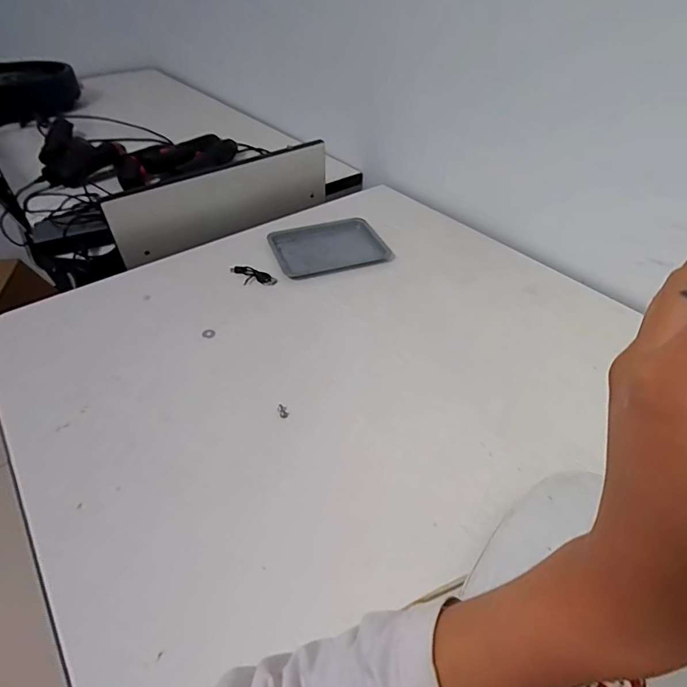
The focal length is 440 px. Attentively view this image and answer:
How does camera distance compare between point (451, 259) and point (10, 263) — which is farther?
point (10, 263)

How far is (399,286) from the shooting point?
604mm

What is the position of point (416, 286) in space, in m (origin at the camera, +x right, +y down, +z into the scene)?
(0.101, -0.078, 0.601)

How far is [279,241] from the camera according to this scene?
0.688 metres

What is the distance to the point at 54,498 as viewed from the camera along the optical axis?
367mm

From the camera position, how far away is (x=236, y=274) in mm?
625

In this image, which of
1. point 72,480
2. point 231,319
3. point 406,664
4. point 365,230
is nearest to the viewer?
point 406,664

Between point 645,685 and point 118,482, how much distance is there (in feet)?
1.344

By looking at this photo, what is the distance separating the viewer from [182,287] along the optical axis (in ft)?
1.971

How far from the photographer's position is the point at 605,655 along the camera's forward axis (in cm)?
13.5

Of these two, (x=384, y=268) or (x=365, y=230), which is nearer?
(x=384, y=268)

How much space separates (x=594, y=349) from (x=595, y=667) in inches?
15.75

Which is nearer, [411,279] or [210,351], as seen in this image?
[210,351]

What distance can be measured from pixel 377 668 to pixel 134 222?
0.636 metres

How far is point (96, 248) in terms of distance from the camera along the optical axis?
2.218ft

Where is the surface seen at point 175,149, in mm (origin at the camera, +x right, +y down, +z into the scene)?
(-344, -397, 901)

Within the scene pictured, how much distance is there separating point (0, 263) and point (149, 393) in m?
1.094

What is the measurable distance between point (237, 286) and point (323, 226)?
0.669ft

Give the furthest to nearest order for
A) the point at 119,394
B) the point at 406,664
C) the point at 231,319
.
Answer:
the point at 231,319 > the point at 119,394 > the point at 406,664

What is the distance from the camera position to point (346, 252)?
0.671 meters

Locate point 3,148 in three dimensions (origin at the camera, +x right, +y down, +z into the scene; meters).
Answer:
(-0.712, -0.409, 0.918)

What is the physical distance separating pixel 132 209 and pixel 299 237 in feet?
0.804

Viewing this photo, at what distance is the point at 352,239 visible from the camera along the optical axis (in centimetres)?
69.5
